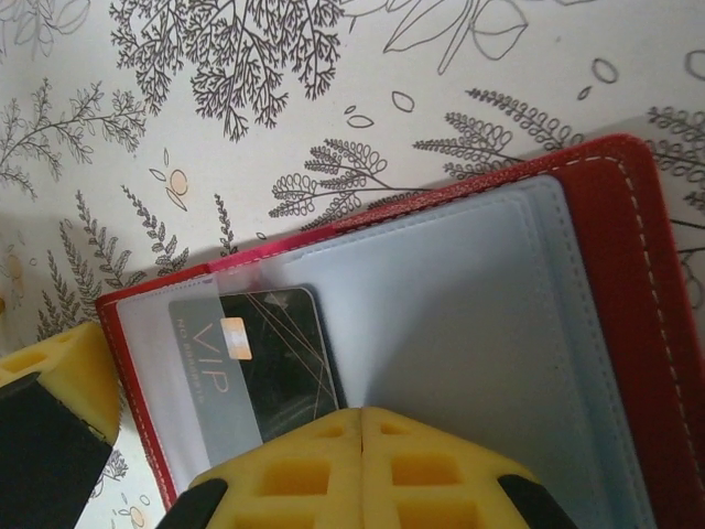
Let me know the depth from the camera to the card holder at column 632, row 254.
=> The camera is 6.7 cm from the card holder at column 632, row 254.
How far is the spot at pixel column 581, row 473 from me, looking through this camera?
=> Its depth is about 7.7 cm.
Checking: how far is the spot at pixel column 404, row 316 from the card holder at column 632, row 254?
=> Best guess: 4.2 cm.
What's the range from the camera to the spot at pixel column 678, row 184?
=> Looks like 6.5 cm.
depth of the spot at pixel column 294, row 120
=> About 9.8 cm.
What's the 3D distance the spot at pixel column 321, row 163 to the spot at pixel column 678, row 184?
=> Somewhere around 6.6 cm.
